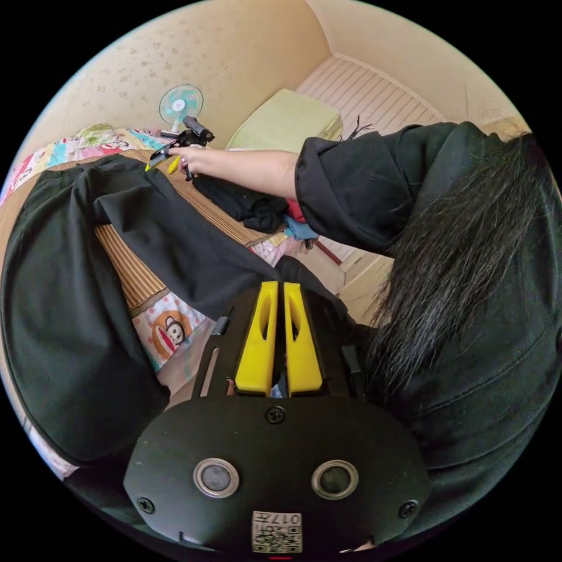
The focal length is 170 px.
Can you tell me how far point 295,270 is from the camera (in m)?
0.527

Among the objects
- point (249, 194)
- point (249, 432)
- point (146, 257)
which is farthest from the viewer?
point (249, 194)

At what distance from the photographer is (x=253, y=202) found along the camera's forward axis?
51.5cm

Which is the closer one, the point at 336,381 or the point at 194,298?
the point at 336,381

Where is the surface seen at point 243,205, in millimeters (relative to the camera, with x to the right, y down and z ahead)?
(-130, -272, 507)

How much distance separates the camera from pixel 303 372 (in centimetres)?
6.6

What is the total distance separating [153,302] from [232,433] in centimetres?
28.1

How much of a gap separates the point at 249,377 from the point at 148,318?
0.842 ft

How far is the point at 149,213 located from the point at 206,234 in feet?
0.546

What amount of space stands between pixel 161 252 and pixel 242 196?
13.34 inches

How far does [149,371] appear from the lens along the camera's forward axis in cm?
18.1

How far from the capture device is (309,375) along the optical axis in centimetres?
6.5

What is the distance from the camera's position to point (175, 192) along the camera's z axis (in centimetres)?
37.9

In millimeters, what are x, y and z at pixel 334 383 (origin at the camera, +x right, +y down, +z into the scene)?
(22, 41, 61)

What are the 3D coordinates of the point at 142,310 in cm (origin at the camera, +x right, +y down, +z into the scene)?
(-23.0, 3.9, 21.3)

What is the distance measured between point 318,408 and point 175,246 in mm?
374

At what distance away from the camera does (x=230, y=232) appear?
436 millimetres

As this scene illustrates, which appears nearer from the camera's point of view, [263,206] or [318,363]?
[318,363]

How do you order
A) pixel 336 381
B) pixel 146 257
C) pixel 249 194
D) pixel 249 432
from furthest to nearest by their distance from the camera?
pixel 249 194 > pixel 146 257 > pixel 336 381 > pixel 249 432

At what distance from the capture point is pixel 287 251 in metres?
0.634

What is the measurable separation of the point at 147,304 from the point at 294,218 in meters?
0.612

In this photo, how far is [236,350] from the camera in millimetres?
74

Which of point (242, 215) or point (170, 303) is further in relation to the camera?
point (242, 215)
